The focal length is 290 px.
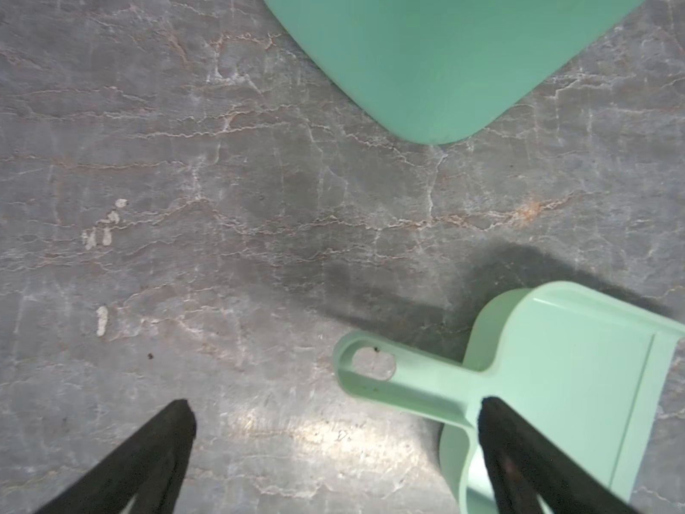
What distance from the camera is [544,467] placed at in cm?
6.8

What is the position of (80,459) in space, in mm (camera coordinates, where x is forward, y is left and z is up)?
(169, 159, -115)

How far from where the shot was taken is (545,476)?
66 millimetres

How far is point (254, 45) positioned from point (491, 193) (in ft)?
0.578

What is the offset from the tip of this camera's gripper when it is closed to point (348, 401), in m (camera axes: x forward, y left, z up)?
(0.084, -0.008, -0.033)

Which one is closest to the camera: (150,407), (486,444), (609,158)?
(486,444)

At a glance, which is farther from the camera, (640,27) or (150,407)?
(640,27)

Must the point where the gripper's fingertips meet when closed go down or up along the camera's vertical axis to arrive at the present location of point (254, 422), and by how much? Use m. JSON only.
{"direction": "down", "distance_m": 0.044}

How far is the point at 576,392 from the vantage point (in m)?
0.185

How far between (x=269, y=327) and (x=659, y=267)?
0.813ft

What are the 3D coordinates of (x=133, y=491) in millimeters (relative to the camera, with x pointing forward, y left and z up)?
(71, 53, -55)

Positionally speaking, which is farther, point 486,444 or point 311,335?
point 311,335

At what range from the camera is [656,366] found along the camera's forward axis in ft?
0.618

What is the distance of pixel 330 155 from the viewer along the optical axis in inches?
7.20

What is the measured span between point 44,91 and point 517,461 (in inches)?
11.57

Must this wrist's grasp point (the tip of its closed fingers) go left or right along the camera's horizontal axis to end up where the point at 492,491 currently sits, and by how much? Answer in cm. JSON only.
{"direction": "right", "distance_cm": 4.7}

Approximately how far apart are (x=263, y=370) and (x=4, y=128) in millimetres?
219

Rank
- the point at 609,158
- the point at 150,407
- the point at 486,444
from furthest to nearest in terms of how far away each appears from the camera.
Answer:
the point at 609,158
the point at 150,407
the point at 486,444

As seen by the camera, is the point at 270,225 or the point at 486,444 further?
the point at 270,225

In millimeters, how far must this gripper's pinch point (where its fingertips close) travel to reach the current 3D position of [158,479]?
50

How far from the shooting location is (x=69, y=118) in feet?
0.575

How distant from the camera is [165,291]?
17.5cm

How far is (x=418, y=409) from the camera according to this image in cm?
14.0

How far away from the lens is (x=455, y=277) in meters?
0.184

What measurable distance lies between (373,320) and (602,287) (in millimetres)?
145

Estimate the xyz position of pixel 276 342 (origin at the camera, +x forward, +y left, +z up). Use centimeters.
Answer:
(17.7, 4.1, -4.9)

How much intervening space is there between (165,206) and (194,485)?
160 millimetres
